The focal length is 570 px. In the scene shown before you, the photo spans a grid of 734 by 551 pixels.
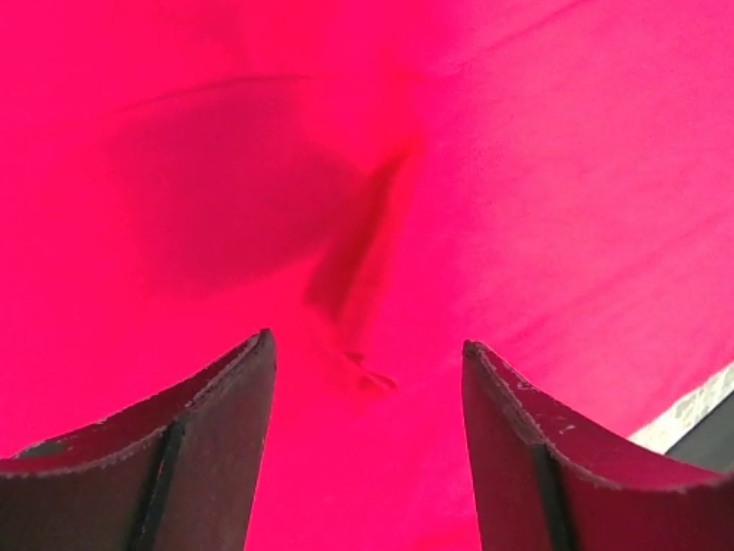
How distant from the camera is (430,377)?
24.9 centimetres

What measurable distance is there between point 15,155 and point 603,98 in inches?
8.81

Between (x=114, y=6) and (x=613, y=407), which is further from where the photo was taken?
(x=613, y=407)

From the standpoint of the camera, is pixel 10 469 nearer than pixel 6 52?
Yes

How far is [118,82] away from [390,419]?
6.48 inches

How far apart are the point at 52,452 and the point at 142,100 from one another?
116mm

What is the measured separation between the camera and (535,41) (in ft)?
0.719

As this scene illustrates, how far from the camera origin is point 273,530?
23.5cm

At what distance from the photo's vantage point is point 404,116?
0.203 m

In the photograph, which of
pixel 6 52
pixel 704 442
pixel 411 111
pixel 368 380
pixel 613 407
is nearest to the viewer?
pixel 6 52

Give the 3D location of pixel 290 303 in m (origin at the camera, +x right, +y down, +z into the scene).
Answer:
(-0.027, 0.010, 0.205)

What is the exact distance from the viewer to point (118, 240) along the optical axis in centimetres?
17.2

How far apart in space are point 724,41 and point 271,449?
11.35 inches

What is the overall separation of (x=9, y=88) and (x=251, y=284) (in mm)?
88

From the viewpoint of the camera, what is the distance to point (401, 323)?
23.2 centimetres

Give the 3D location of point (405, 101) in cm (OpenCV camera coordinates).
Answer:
(1.4, -6.2, 20.1)

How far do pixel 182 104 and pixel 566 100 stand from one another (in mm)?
156

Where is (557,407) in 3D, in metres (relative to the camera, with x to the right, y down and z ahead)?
(0.033, 0.023, 0.096)

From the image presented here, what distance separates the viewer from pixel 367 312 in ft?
0.729

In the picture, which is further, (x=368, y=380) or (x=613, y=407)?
(x=613, y=407)

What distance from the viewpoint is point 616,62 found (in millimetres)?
243

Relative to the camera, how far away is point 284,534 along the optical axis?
238 millimetres

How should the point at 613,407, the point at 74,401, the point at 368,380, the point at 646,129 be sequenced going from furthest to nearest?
the point at 613,407 → the point at 646,129 → the point at 368,380 → the point at 74,401
